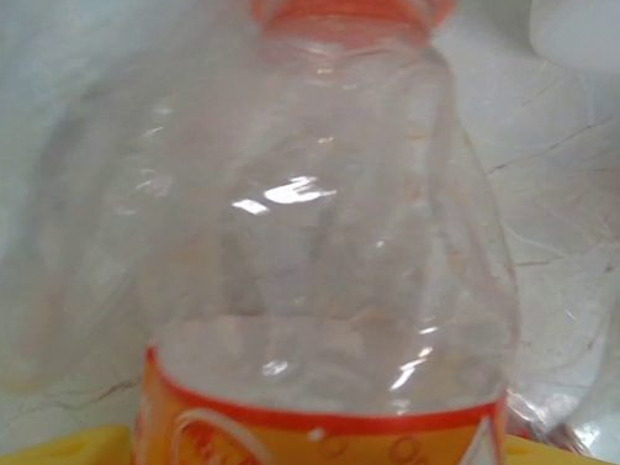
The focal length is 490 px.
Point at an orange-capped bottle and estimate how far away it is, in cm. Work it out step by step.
Position in the image: (327, 280)
Endpoints: (149, 257), (511, 277)
Span in the image = √((511 − 149)² + (277 − 257)²) = 363 px
Physical span ≈ 7.9 cm
Depth = focal length × physical span ÷ span in the image = 490 × 7.9 ÷ 363 = 10.7 cm
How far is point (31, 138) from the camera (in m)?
0.097
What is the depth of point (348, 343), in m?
0.062
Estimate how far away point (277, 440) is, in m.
0.054
